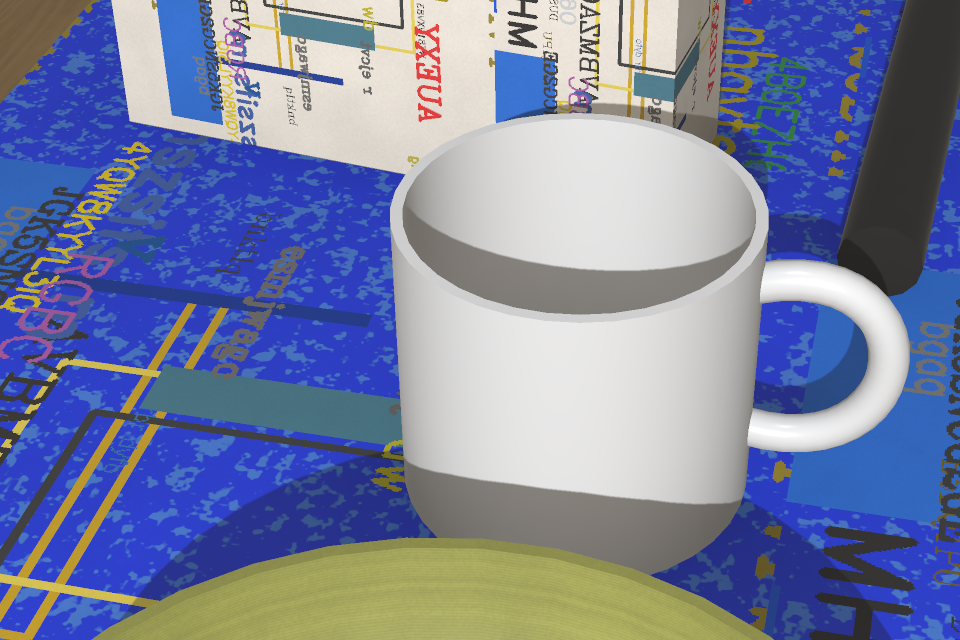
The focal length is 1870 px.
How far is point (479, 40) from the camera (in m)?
0.571
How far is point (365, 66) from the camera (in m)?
0.592
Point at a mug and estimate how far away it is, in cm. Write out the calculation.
Pixel: (609, 389)
Edge pixels: (398, 356), (904, 326)
Apparent size = √((904 − 398)² + (356 − 326)²) = 507 px
Physical size ≈ 12.2 cm
Depth = focal length × physical size / apparent size = 1870 × 12.2 / 507 = 45.0 cm
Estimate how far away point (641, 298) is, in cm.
51.0
